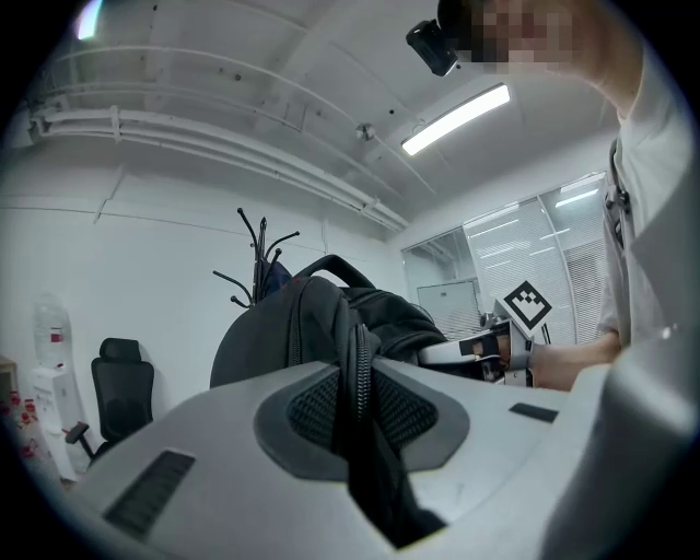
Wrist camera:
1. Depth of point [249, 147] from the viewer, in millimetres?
~1029 millimetres
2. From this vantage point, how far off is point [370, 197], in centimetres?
~191.8 centimetres
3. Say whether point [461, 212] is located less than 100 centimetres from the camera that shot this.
no
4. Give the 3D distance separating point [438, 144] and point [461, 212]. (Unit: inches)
~42.9 inches
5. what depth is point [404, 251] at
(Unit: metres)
~2.740 metres
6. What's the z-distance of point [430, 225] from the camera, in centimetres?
~236.6 centimetres
